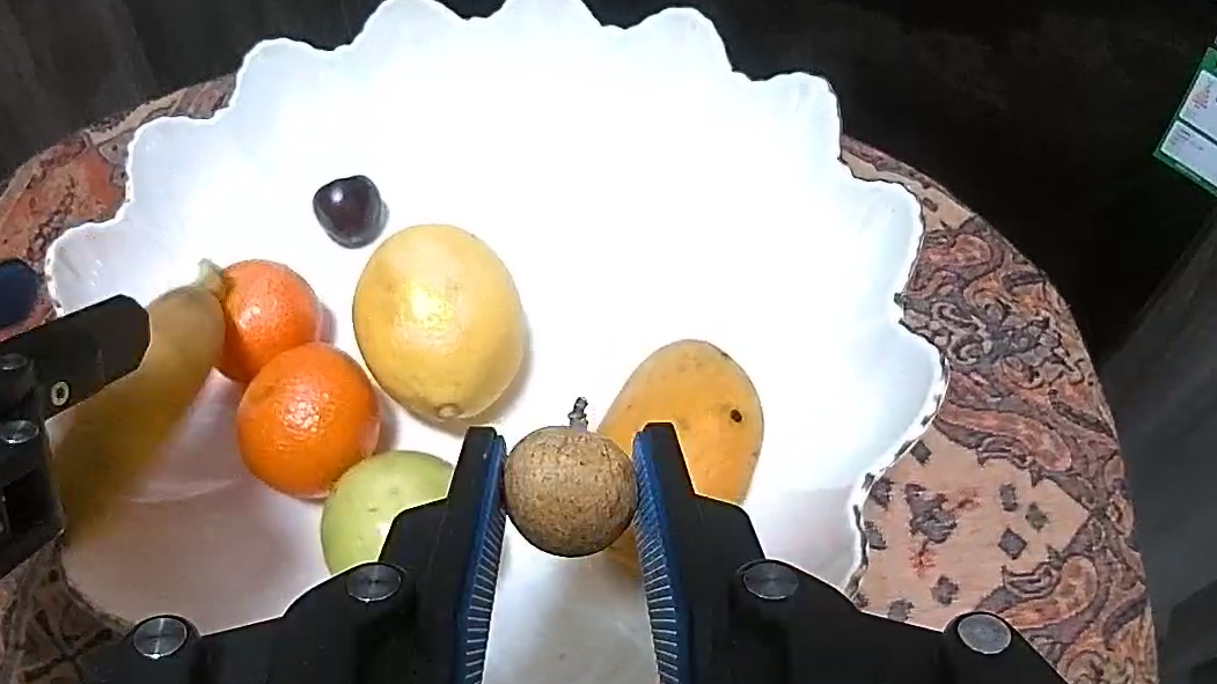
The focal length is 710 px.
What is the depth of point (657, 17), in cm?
27.8
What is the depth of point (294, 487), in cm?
19.6
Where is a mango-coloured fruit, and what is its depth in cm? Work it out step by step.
Location: (438, 321)
Endpoints: (357, 345), (519, 301)
Size in the image = √((519 − 357)² + (345 − 301)²) = 168 px
Physical size ≈ 5.1 cm
Depth = focal length × physical size / size in the image = 710 × 5.1 / 168 = 21.6 cm
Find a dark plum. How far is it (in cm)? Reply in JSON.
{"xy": [347, 206], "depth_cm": 27.2}
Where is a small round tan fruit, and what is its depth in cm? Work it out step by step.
Location: (566, 477)
Endpoints: (530, 433), (609, 544)
Size in the image = √((609 − 530)² + (544 − 433)²) = 136 px
Physical size ≈ 2.2 cm
Depth = focal length × physical size / size in the image = 710 × 2.2 / 136 = 11.5 cm
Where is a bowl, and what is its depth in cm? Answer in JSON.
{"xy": [657, 196], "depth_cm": 27.1}
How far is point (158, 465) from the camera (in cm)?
19.3
